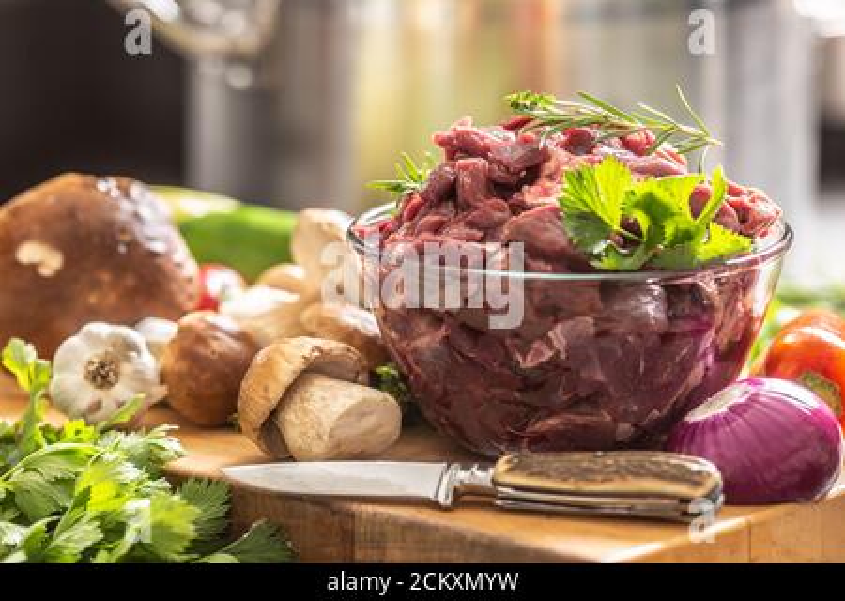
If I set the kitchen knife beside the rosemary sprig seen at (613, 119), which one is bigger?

The kitchen knife.

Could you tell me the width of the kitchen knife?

Roughly 2.2 cm.

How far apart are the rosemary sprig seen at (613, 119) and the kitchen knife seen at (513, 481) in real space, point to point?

Roughly 19.0 cm.

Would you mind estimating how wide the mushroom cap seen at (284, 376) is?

Roughly 6.0 cm.

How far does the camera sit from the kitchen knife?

Roughly 102.7 cm.

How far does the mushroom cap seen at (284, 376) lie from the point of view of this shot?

Roughly 111.0 cm.

